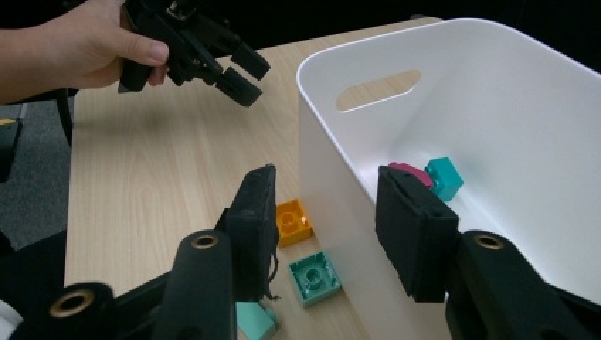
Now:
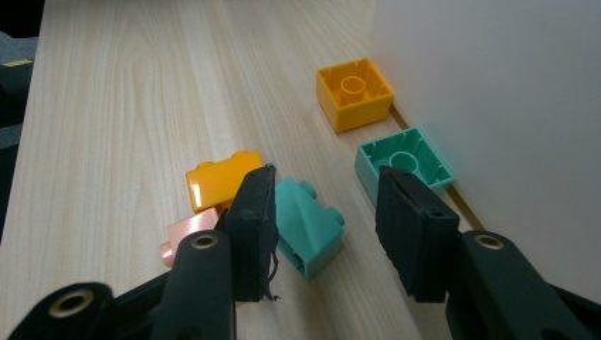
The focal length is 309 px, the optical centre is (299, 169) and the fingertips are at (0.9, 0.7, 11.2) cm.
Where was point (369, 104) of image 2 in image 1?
[297, 233]
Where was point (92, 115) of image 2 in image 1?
[115, 235]
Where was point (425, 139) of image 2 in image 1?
[327, 259]
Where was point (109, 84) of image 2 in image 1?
[125, 209]
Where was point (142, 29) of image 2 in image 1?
[146, 161]
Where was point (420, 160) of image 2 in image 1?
[323, 273]
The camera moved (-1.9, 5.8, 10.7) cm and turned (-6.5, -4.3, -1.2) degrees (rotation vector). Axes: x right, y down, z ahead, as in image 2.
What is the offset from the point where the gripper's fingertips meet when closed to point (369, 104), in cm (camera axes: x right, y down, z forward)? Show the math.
In image 1: (297, 233)
Lens distortion: small
Without the rotation = (297, 233) rotated by (6.5, 4.3, 1.2) degrees = (319, 197)
Disparity in y = 197 - 104 = 93 px
Pixels from centre = 197 - 169 = 28 px
Depth = (focal length · move down - pixels from centre · move ahead) / disparity = (309 · 5.8 - 28 · 10.7) / 93 = (1792.2 - 299.6) / 93 = 1492.6 / 93 = 16.0 cm
Right of the camera = (x - centre x) · depth / focal length = (369 - 299) · 16.0 / 309 = 3.6 cm
Down from the camera = (y - centre y) · depth / focal length = (104 - 169) · 16.0 / 309 = -3.4 cm
Offset = (right, down, depth) - fingertips = (3.6, -3.4, 16.0) - (0.9, 0.7, 11.2) = (2.7, -4.1, 4.8) cm
Is that point where the fingertips would close? no
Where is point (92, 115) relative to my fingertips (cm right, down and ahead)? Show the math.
In image 1: (115, 235)
Lens distortion: small
Without the rotation = (115, 235) rotated by (6.5, 4.3, 1.2) degrees = (147, 194)
Disparity in y = 194 - 115 = 79 px
Pixels from centre = 194 - 169 = 25 px
Depth = (focal length · move down - pixels from centre · move ahead) / disparity = (309 · 5.8 - 25 · 10.7) / 79 = (1792.2 - 267.5) / 79 = 1524.7 / 79 = 19.3 cm
Right of the camera = (x - centre x) · depth / focal length = (92 - 299) · 19.3 / 309 = -12.9 cm
Down from the camera = (y - centre y) · depth / focal length = (115 - 169) · 19.3 / 309 = -3.4 cm
Offset = (right, down, depth) - fingertips = (-12.9, -3.4, 19.3) - (0.9, 0.7, 11.2) = (-13.8, -4.1, 8.1) cm
Is that point where the fingertips would close? no
